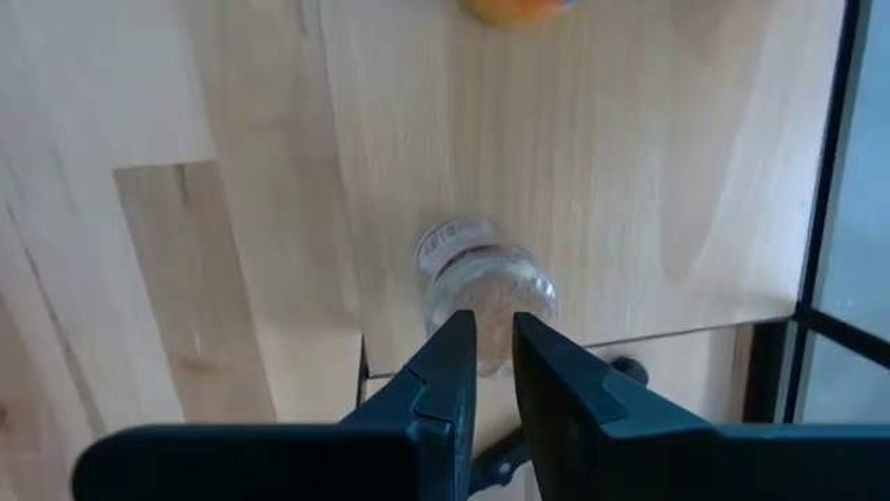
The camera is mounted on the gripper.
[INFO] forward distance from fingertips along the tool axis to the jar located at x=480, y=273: 25mm.
